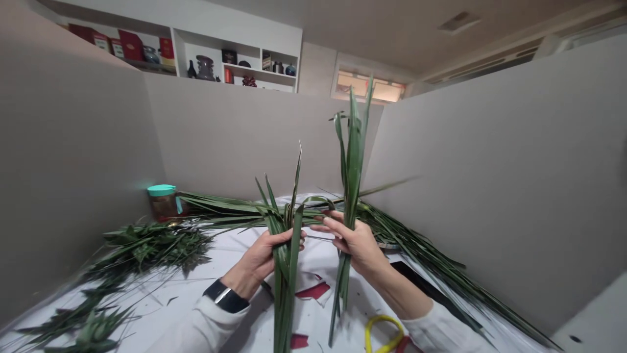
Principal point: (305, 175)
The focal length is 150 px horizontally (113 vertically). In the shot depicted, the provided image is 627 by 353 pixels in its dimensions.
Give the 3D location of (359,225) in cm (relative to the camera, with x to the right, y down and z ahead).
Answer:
(9.5, 11.6, 27.2)

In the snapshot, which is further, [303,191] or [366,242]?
[303,191]

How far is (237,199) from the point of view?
0.616m

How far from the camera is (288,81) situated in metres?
1.825

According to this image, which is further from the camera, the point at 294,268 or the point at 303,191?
the point at 303,191

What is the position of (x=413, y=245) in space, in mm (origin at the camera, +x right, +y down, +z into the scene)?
(302, 258, 433)

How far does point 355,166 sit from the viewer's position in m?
0.306

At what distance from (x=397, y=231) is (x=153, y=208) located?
0.780 m

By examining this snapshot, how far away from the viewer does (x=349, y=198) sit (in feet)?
0.929

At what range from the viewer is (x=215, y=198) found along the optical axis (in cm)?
60.5

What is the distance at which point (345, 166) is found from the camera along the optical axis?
0.307 m

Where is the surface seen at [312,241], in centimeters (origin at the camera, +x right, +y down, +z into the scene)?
(2.2, 27.3, 48.6)

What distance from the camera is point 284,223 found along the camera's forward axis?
315 mm

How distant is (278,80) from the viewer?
1.771m

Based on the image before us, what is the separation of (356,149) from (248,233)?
0.477 meters

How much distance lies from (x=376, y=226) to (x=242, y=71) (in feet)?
7.587

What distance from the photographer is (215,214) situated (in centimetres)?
58.2

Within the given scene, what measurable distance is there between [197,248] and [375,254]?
450 millimetres

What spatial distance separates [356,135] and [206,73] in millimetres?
2168

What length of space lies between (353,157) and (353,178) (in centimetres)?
6.0
